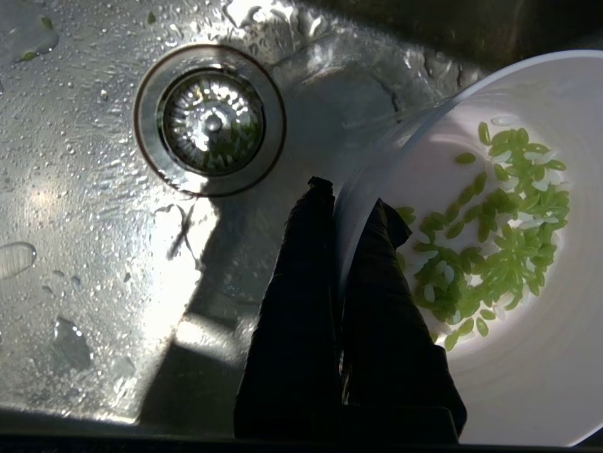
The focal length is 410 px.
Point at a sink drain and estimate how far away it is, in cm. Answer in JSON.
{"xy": [209, 120], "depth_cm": 33.3}
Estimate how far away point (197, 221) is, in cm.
34.2
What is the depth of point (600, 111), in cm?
12.8
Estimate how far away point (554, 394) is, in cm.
14.9
